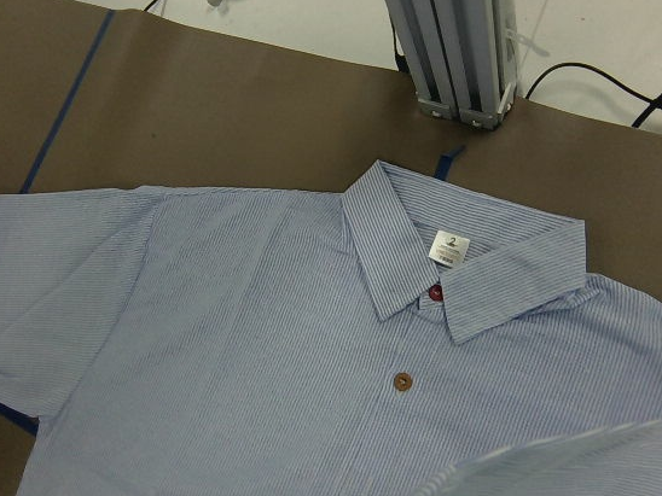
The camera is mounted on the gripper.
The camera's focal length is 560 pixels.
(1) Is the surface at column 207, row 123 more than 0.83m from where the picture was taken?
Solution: no
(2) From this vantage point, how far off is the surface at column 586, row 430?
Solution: 35.6cm
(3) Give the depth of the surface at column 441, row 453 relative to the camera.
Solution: 38.5cm
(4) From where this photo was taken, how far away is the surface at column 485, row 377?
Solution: 38.9cm
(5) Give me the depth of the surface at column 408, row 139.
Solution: 45.3cm
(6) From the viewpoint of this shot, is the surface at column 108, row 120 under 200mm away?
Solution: no
